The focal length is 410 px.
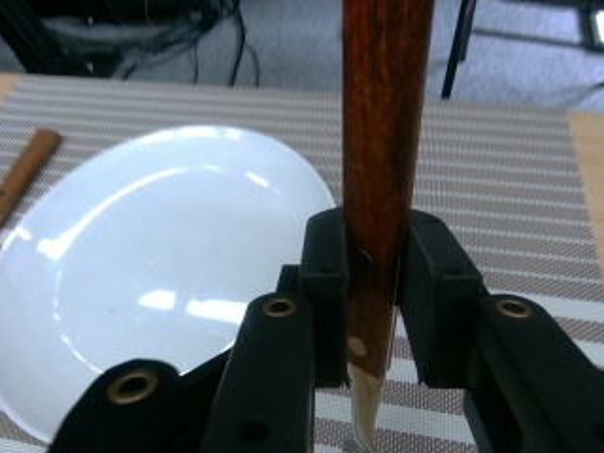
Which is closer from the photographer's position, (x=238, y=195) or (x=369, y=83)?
(x=369, y=83)

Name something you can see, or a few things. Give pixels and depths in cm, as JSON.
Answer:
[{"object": "white plate", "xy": [159, 274], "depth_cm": 24.7}, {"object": "brown wooden utensil handle", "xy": [384, 114], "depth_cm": 7.2}, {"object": "striped placemat", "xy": [508, 178], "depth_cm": 25.5}]

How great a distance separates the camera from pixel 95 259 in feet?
0.85

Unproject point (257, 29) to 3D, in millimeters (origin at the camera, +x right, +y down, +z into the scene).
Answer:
(-151, -683, 1430)

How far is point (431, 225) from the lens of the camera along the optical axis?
3.55 inches

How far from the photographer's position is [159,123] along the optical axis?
324mm

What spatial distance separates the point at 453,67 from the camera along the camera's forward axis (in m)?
0.86

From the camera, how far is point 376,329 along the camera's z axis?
3.80 inches

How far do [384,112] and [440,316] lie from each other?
0.124 feet

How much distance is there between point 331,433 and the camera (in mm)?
193

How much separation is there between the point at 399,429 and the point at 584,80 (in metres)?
1.28

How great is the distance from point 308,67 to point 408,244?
1297mm

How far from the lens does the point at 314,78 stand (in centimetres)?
125.1

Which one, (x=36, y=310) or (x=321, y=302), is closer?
(x=321, y=302)

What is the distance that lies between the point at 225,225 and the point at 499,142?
7.52 inches

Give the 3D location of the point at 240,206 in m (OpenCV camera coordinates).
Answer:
(-0.038, -0.013, 0.265)

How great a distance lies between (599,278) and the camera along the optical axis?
0.696ft

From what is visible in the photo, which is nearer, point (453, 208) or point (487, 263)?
point (487, 263)
